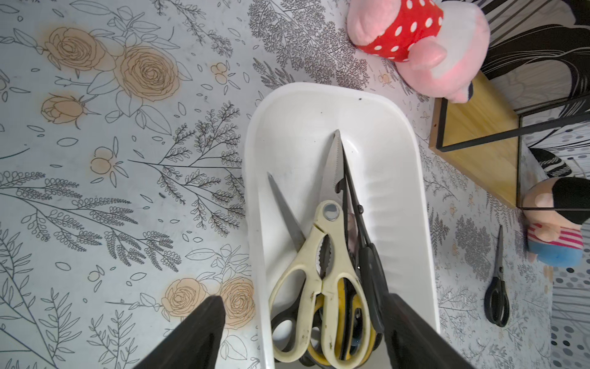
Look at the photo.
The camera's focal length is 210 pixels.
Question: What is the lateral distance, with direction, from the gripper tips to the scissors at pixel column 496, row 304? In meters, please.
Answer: 0.333 m right

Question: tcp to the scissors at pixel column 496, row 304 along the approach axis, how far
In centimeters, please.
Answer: 16.4 cm

